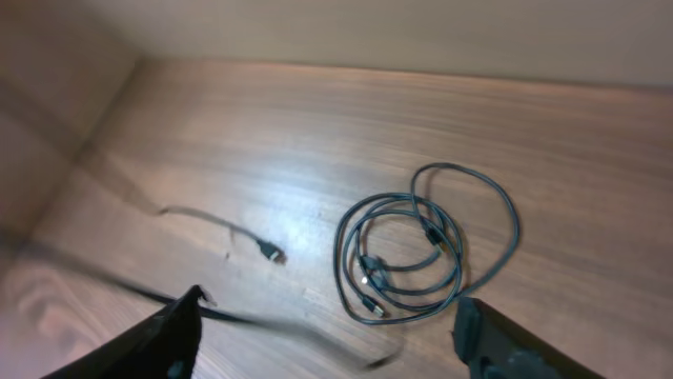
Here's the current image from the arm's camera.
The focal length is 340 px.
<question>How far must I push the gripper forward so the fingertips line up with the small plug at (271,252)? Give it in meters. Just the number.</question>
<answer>0.358</answer>
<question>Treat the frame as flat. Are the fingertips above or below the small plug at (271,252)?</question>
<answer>Below.</answer>
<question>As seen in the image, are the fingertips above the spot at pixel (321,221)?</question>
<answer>No.</answer>
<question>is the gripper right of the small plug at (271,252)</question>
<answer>Yes.</answer>
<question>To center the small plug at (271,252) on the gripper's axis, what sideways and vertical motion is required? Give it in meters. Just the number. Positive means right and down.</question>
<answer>(-0.095, 0.231)</answer>
